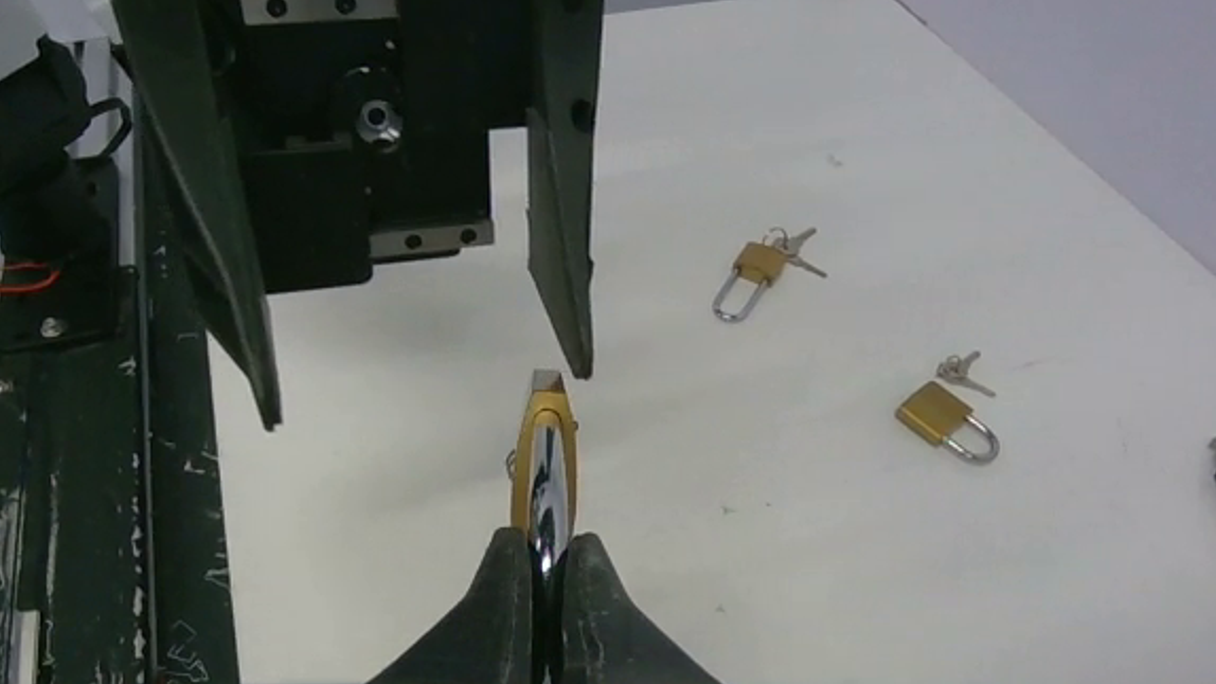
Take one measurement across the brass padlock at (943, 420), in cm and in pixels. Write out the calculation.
Actual span ~ 6.0 cm
Edge pixels: (912, 396), (995, 459)
Span in pixels = sqrt((995 - 912)**2 + (459 - 396)**2) = 104 px
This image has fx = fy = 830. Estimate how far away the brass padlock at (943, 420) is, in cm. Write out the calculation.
Depth = focal length * actual span / span in pixels = 830 * 6.0 / 104 = 47.9 cm
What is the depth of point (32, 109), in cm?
47.5
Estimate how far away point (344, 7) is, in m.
0.248
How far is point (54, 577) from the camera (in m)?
0.426
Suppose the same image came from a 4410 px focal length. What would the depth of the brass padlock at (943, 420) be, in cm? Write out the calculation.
Depth = focal length * actual span / span in pixels = 4410 * 6.0 / 104 = 254.4 cm
